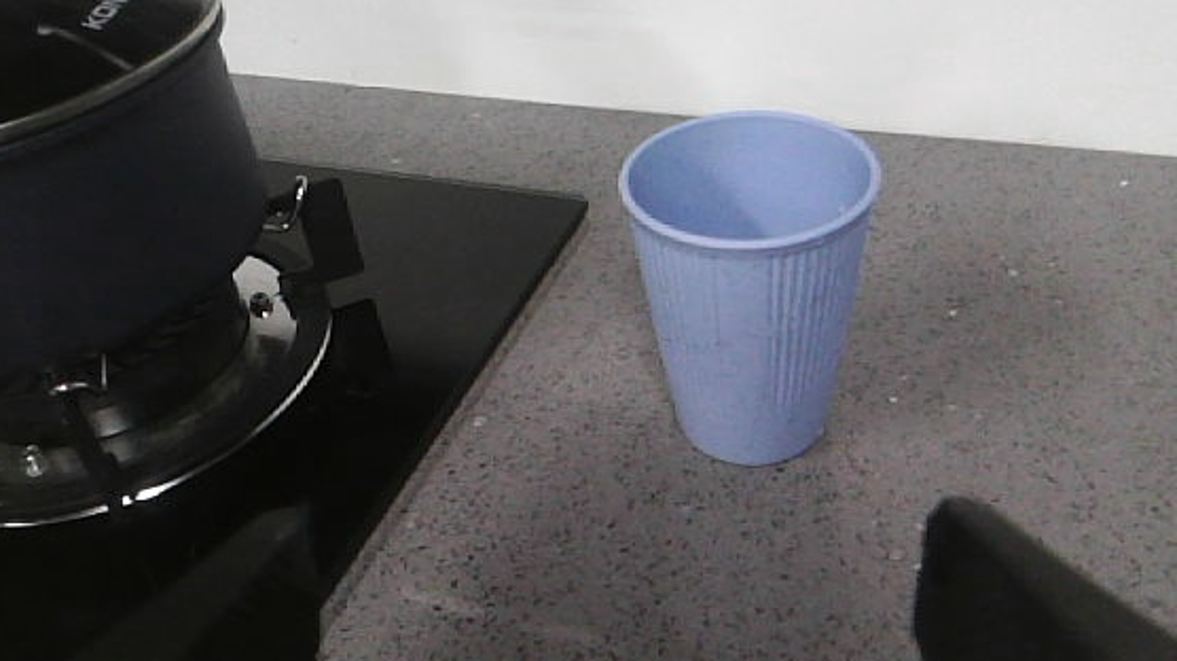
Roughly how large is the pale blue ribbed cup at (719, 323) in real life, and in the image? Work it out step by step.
Real size: about 12.0 cm
Edges: (694, 443), (765, 111)
Size in the image = sqrt((765 - 694)^2 + (443 - 111)^2) = 340 px
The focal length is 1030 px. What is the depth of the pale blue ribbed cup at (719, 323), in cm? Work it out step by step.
Distance from the camera = focal length * real size / size in the image = 1030 * 12.0 / 340 = 36.4 cm
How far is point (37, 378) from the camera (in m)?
0.361
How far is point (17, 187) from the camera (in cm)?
30.5
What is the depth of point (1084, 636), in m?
0.083
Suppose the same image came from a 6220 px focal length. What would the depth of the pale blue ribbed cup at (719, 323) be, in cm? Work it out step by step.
Distance from the camera = focal length * real size / size in the image = 6220 * 12.0 / 340 = 219.5 cm
